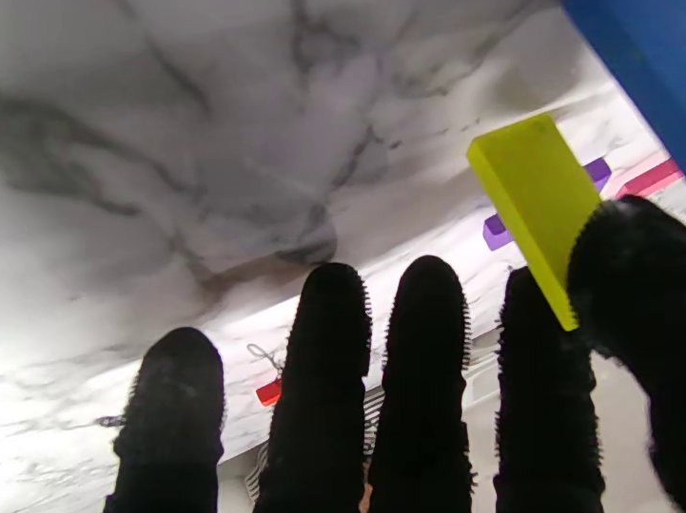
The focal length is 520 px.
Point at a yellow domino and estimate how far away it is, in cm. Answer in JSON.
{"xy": [533, 176], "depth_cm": 10.9}
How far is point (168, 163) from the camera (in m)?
0.069
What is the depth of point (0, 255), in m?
0.069
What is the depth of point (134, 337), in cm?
11.7
